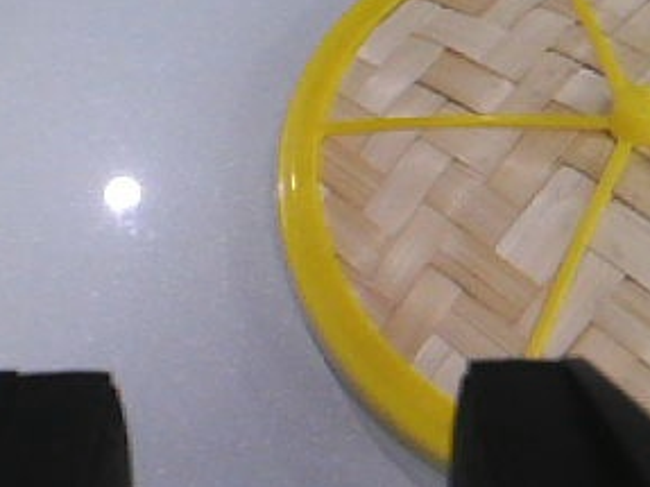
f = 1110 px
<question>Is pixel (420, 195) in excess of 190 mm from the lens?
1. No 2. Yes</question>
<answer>2. Yes</answer>
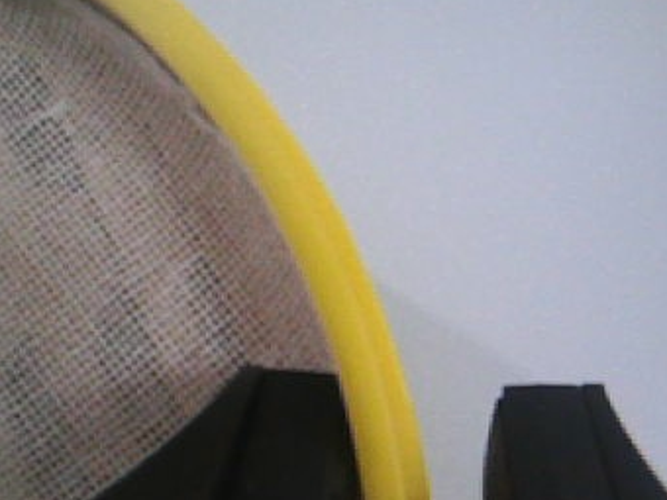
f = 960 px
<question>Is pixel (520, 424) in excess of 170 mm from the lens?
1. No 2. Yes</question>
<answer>1. No</answer>
